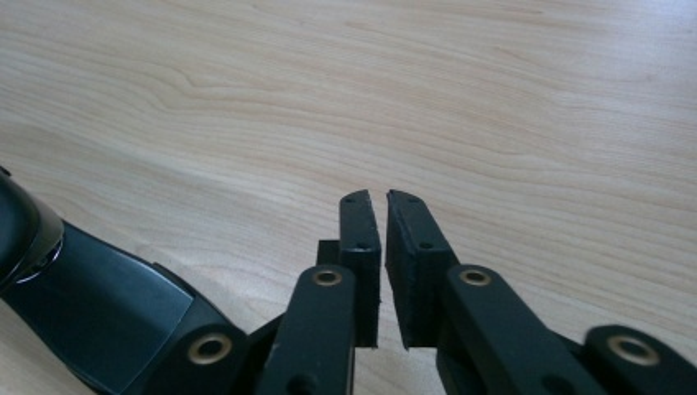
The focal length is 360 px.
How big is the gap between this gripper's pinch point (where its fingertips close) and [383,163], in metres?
0.09

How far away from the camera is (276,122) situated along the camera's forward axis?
8.89 inches

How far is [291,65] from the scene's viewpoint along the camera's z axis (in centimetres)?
25.8

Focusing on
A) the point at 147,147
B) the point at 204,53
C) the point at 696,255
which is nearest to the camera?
the point at 696,255

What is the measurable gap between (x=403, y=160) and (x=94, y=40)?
28.4 centimetres

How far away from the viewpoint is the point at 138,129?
232 mm

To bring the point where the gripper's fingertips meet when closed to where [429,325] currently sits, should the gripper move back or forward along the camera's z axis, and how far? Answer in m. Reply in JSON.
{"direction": "back", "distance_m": 0.039}

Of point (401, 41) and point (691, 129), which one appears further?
point (401, 41)

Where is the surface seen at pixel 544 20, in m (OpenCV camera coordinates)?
(0.150, -0.134, 0.270)

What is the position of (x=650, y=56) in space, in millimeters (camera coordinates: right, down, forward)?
(202, -94, 237)

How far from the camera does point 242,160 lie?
21.0 cm

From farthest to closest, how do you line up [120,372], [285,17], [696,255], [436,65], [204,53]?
[285,17]
[204,53]
[436,65]
[696,255]
[120,372]

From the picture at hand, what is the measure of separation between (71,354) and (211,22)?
0.26m

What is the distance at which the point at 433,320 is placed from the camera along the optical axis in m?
0.07

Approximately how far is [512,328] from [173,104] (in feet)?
0.83

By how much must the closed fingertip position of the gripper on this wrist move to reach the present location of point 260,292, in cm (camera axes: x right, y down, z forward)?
(-4.9, 3.7, 5.1)

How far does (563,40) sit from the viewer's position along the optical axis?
0.834 ft

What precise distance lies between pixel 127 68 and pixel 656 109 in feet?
1.18

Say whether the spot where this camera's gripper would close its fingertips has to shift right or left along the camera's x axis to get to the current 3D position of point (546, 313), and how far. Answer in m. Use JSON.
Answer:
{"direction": "right", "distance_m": 0.075}

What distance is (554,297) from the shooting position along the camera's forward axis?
153 mm

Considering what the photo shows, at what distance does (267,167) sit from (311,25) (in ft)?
0.48

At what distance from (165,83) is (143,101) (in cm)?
2.1

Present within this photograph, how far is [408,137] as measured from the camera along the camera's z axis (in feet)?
0.69

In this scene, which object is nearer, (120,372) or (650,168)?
(120,372)

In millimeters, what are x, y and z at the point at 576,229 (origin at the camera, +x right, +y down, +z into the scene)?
(109, 16, 170)

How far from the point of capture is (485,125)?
8.33 inches
